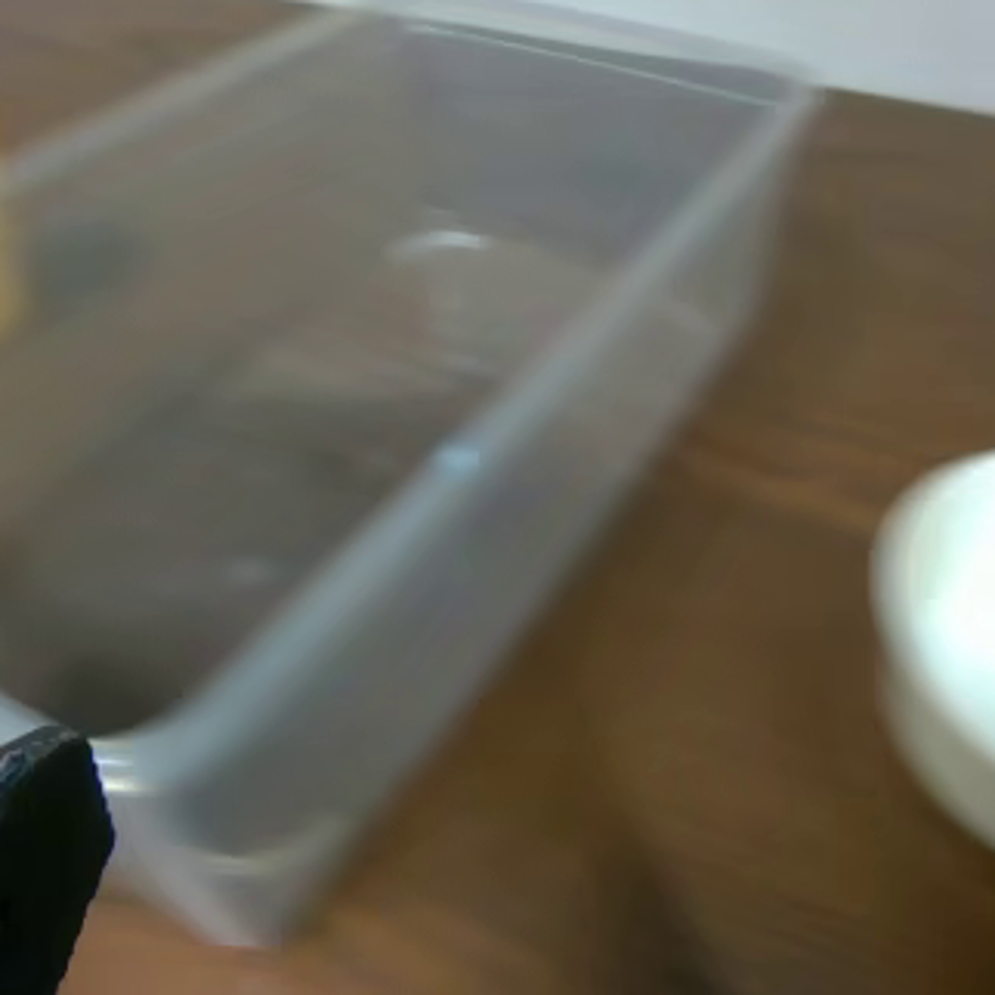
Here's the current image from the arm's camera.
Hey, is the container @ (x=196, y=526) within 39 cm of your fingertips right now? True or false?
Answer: true
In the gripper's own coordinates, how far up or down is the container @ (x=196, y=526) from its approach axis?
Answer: 8.0 cm down
